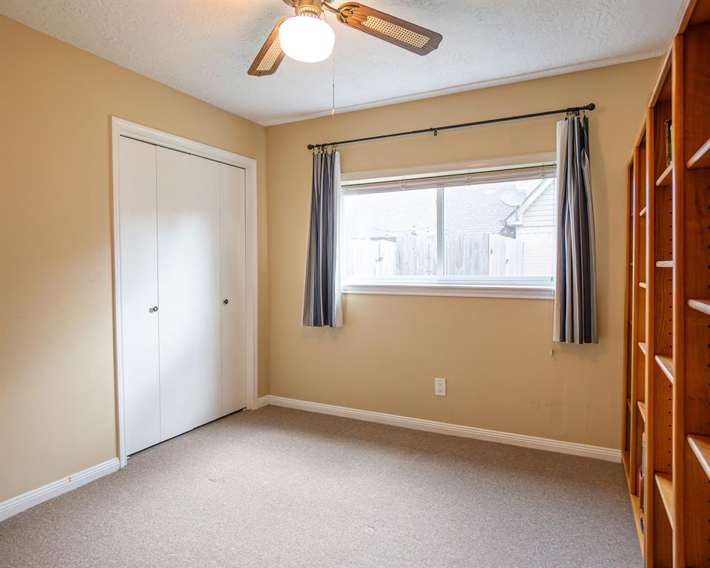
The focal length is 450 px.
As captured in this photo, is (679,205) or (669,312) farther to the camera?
(669,312)

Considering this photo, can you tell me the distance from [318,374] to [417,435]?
961mm

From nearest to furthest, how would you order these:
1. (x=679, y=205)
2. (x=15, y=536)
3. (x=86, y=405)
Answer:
1. (x=679, y=205)
2. (x=15, y=536)
3. (x=86, y=405)

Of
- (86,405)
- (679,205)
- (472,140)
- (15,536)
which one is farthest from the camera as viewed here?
(472,140)

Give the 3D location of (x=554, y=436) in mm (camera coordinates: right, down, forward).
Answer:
(1284, 984, 2924)

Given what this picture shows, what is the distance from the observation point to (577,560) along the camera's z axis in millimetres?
1858

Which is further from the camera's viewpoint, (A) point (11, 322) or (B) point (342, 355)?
(B) point (342, 355)

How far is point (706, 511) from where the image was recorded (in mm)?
1204

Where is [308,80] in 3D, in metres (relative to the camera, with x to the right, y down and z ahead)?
(-0.30, -1.31, 2.94)

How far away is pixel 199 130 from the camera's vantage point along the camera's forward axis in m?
3.27

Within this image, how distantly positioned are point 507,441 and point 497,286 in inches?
41.0

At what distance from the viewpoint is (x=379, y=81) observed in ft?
9.69

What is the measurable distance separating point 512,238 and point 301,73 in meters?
1.74

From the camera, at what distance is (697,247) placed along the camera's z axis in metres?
1.16

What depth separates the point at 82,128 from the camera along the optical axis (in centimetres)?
251

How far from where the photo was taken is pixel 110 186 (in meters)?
2.66

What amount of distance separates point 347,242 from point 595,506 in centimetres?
239

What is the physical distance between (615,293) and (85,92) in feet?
10.7

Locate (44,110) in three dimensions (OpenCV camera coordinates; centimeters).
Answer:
(-160, -89, 234)

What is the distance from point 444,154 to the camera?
10.5 feet

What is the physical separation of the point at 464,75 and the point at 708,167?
6.53ft

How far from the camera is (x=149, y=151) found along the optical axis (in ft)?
9.62

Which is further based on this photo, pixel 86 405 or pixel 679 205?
pixel 86 405
